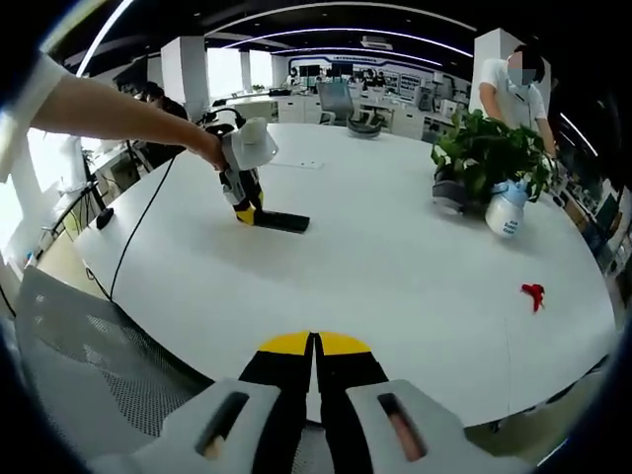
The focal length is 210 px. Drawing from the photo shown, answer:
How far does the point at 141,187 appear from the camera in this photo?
589 millimetres

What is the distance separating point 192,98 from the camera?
306.6 centimetres

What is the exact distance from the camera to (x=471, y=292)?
27.6 cm

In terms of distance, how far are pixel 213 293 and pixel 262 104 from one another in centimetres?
321.6

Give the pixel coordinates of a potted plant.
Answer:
(489, 158)

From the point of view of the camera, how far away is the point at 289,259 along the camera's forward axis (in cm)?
34.1

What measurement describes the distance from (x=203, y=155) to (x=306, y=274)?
0.831 ft

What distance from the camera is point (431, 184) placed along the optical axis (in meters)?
0.556

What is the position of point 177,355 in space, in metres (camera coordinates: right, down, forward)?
(-0.188, 0.163, 0.204)

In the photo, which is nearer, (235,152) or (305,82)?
(235,152)

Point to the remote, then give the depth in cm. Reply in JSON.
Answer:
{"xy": [279, 220], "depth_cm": 39.9}

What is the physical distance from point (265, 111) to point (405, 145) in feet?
8.735

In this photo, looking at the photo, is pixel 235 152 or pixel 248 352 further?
pixel 235 152

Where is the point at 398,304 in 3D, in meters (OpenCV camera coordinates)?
(0.122, 0.100, 0.274)

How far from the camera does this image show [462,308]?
0.257 metres

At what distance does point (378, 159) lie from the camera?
2.209ft

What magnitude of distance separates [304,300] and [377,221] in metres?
0.230

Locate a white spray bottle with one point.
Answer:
[506, 217]

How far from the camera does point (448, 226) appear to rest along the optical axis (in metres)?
0.405

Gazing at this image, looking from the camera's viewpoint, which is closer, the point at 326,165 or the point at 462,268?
the point at 462,268
